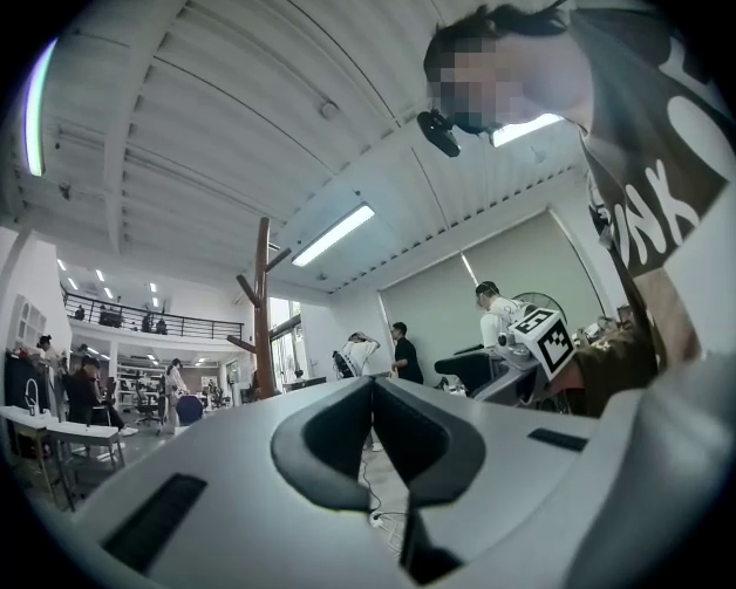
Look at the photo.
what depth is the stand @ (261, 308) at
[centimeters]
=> Approximately 39.2 cm.
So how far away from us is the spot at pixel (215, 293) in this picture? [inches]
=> I'd say 229.7 in.
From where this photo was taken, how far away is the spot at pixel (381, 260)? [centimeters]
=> Depth: 323.3 cm.
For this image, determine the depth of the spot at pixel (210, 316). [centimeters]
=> 555.4 cm from the camera.
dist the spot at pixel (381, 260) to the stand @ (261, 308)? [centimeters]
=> Somewhere around 296.2 cm.
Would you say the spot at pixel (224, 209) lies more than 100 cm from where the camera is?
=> yes
